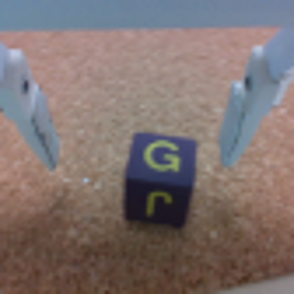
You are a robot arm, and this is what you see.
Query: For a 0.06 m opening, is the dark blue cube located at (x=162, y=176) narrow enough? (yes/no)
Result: yes
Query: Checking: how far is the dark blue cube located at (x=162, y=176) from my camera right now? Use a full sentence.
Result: From where the picture was taken, the dark blue cube located at (x=162, y=176) is about 18.1 cm away.
